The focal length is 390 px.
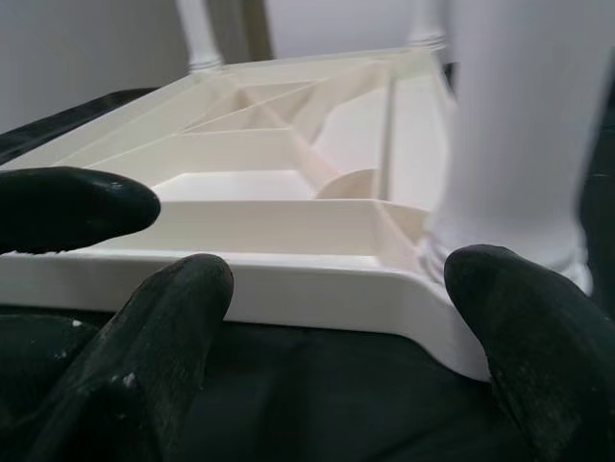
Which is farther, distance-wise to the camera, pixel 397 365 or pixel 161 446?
pixel 397 365

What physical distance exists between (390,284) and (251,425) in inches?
2.42

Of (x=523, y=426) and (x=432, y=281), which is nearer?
(x=523, y=426)

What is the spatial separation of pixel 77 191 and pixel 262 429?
0.088 m

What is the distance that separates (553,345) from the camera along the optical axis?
0.205ft

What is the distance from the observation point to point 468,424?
0.109m

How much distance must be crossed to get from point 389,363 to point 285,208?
0.230 feet

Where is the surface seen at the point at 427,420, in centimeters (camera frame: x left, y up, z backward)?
(-3.5, -5.6, -11.2)

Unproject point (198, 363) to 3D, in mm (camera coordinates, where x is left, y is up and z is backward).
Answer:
(21, -27, -76)

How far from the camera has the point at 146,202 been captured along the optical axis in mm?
112

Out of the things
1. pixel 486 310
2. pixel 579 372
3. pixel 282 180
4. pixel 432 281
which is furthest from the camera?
pixel 282 180

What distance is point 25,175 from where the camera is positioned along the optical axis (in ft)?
0.354

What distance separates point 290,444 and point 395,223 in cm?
8.2

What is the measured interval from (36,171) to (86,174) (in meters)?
0.014

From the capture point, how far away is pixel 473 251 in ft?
0.295

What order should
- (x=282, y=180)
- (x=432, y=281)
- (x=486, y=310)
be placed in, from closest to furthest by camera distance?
(x=486, y=310) < (x=432, y=281) < (x=282, y=180)

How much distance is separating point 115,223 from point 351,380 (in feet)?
0.290

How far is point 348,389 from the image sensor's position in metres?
0.125

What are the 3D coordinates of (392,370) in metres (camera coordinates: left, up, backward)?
(-0.028, -0.047, -0.128)

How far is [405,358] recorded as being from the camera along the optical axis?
0.427ft

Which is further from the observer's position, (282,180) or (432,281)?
(282,180)

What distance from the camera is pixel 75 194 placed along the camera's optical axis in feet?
0.356

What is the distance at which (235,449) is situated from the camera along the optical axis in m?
0.113
